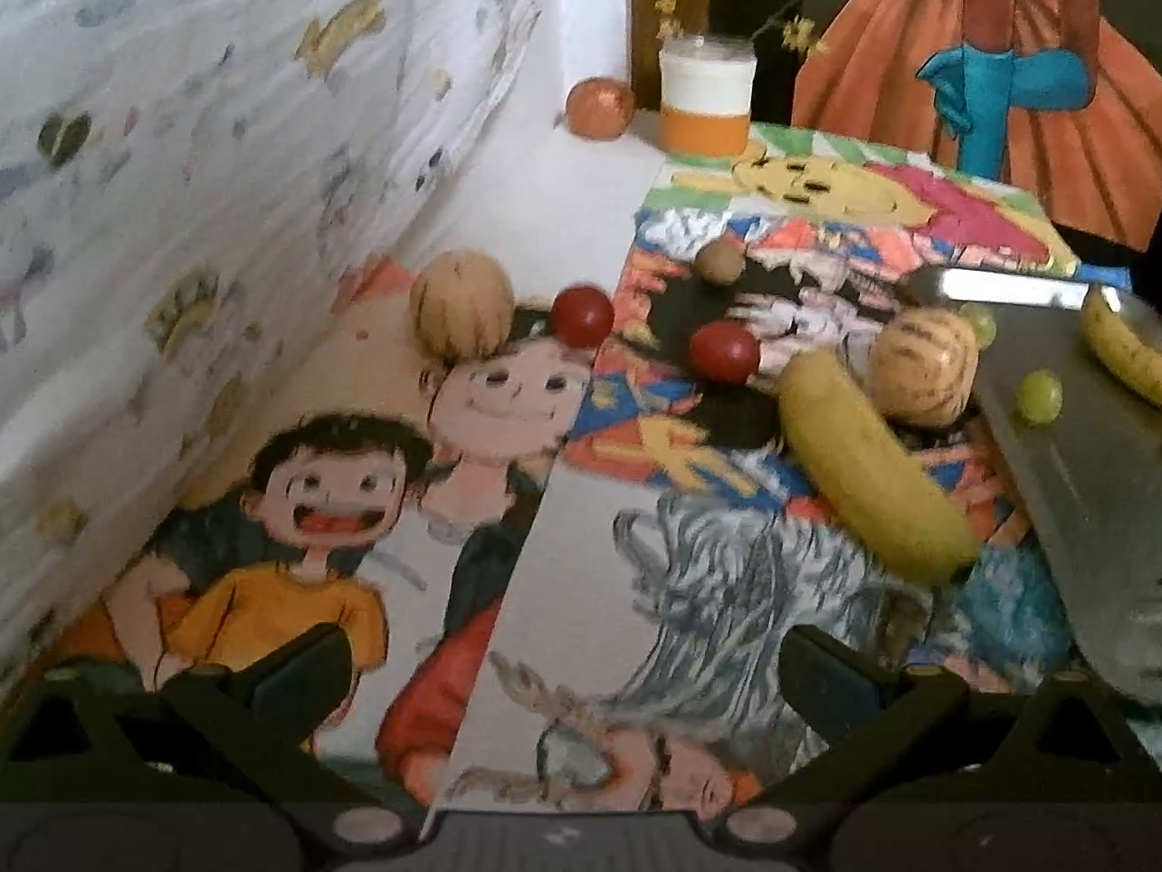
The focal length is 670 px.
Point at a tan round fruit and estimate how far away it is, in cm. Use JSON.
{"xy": [461, 301], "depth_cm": 30.0}
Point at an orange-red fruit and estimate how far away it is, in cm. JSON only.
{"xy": [600, 108], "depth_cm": 55.3}
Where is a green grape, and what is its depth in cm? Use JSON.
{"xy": [1038, 393], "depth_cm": 27.2}
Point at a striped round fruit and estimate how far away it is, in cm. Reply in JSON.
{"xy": [920, 365], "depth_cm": 25.6}
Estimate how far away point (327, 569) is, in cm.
23.0
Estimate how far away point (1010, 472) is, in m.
0.262
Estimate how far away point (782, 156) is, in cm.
55.3
